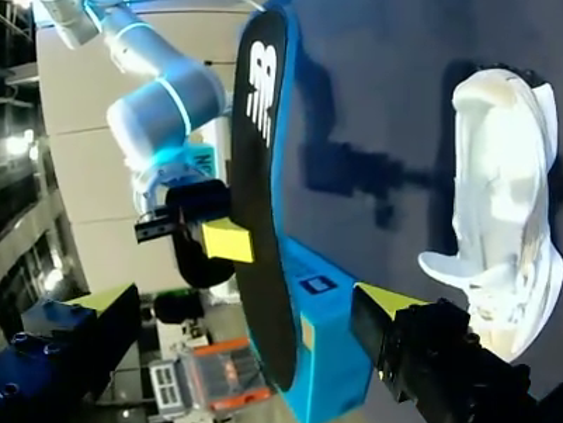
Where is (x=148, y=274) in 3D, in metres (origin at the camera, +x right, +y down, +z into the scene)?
(-1.152, 0.584, 2.391)

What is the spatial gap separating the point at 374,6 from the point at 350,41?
8.2cm

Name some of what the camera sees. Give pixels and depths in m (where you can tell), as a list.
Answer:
- shoe (508, 211)
- insole (264, 181): 0.157 m

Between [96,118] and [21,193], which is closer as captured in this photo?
[96,118]

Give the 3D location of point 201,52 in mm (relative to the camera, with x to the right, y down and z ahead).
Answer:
(-545, -1104, 1808)

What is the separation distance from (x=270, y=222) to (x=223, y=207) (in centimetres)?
11.9

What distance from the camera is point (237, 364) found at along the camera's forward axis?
2869 mm

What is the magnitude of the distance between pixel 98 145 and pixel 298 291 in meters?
1.969

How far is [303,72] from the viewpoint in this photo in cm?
57.7

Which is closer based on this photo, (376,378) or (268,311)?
(268,311)

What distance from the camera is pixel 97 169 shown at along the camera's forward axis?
1.893m

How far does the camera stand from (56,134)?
1.643 m

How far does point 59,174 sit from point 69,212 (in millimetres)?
328

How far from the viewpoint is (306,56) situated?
0.555 m

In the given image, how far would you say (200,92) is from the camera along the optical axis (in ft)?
1.281

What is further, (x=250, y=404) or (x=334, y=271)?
(x=250, y=404)

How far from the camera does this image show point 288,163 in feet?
2.394

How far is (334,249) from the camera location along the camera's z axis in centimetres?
60.0
